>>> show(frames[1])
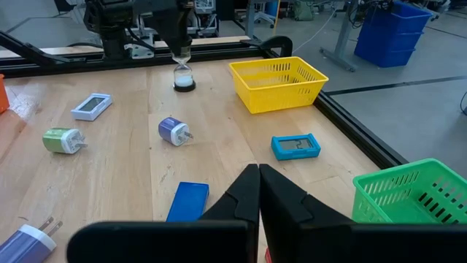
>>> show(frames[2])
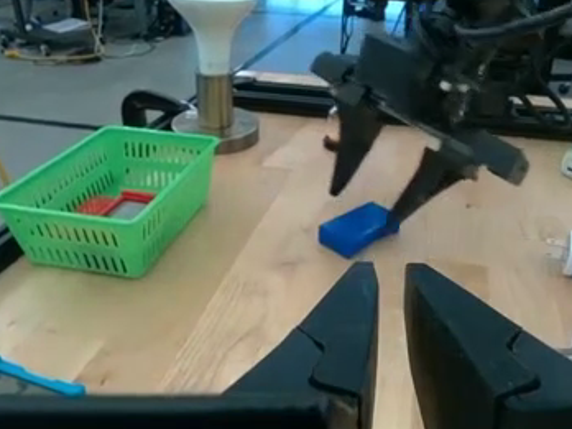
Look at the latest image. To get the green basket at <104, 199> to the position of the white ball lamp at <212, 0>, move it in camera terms 3 inches right, 7 inches up and 2 inches forward.
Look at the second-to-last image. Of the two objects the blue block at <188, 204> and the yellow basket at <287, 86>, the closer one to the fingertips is the blue block.
